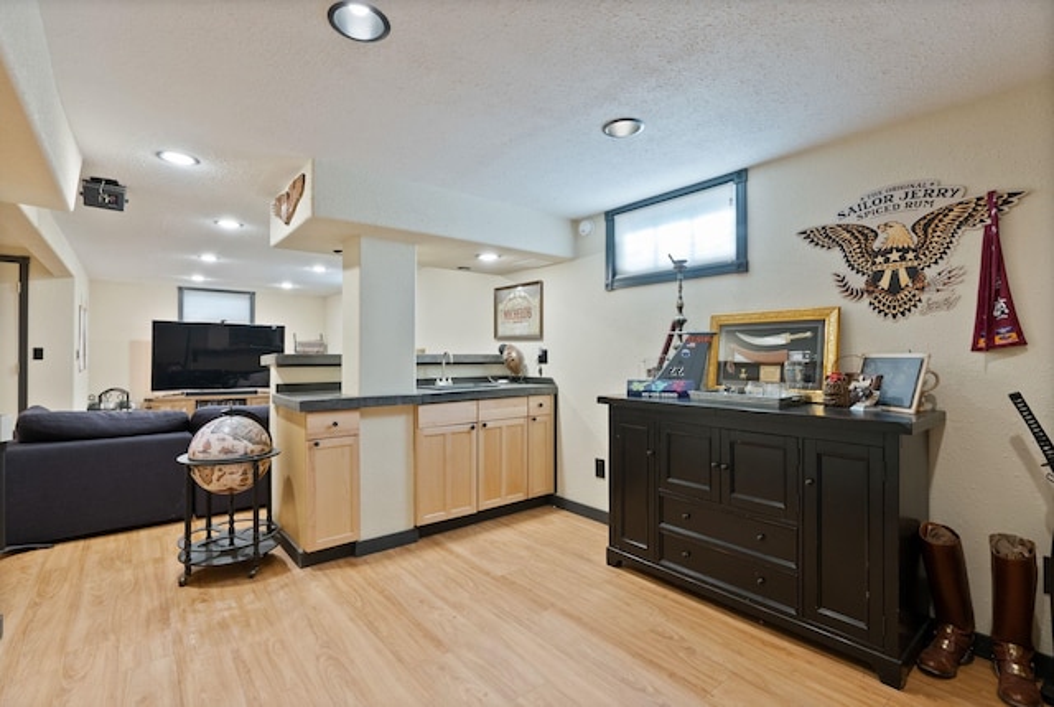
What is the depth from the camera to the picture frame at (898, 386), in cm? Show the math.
Edge pixels: (859, 372), (926, 372)
Physical span across the view ~ 29.7 cm
Span in pixels = 926 - 859 = 67 px
Focal length ~ 490 px
Depth = focal length * physical span / span in pixels = 490 * 29.7 / 67 = 217.2 cm
